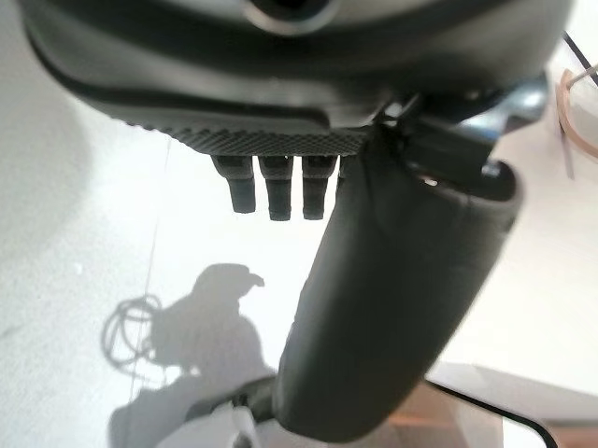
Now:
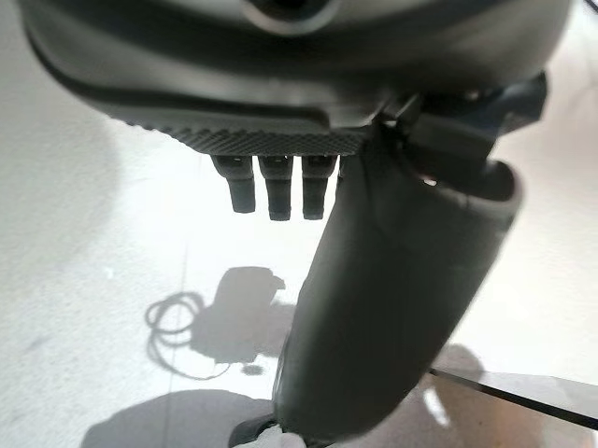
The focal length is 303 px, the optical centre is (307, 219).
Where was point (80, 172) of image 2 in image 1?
[52, 171]
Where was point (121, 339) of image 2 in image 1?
[89, 329]
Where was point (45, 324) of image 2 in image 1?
[16, 314]
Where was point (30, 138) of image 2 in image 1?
[1, 135]
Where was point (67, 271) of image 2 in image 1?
[38, 265]
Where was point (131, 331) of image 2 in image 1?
[98, 322]
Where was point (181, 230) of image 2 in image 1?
[149, 229]
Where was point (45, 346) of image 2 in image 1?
[16, 335]
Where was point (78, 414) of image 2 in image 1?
[47, 396]
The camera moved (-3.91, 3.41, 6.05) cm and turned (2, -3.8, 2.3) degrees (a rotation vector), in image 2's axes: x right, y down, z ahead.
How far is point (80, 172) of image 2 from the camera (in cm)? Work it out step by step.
Same point in image 1: (52, 171)
Lens distortion: small
Corrected for the turn = (52, 171) rotated by (-2, 3.8, -2.3) degrees = (84, 193)
Shift in y = 193 - 172 = 21 px
Pixels from centre = 193 - 219 = -26 px
Depth = (focal length * move down - pixels from centre * move ahead) / shift = (303 * 3.41 - (-26) * 6.05) / 21 = (1033.23 - (-157.3)) / 21 = 1190.53 / 21 = 56.7 cm
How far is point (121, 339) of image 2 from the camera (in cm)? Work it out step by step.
Same point in image 1: (89, 329)
Lens distortion: small
Corrected for the turn = (89, 329) rotated by (-2, 3.8, -2.3) degrees = (120, 344)
Shift in y = 344 - 339 = 5 px, too small to triangulate
Estimated depth ~ 48.1 cm
